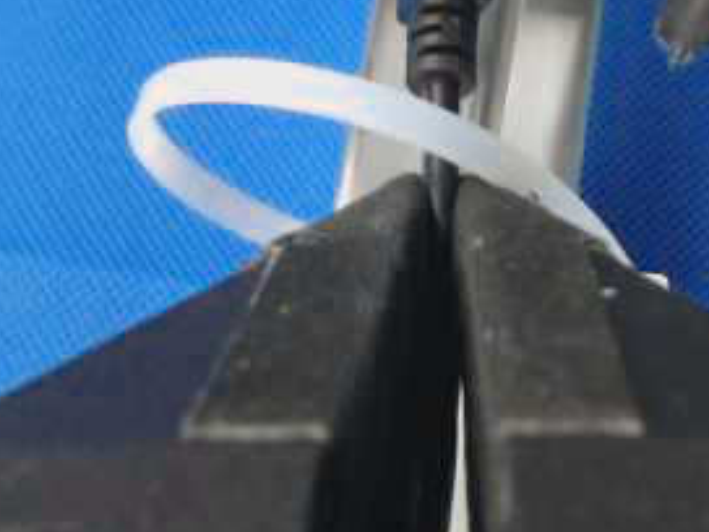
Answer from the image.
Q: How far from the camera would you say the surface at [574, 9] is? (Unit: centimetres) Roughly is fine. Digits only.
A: 22
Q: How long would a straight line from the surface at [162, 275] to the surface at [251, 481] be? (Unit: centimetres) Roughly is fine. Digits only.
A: 16
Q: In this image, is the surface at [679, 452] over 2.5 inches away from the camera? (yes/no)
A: Yes
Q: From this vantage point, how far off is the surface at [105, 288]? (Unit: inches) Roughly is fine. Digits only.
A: 9
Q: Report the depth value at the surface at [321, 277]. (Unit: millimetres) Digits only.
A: 120
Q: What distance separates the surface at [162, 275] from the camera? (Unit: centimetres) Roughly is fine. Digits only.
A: 24
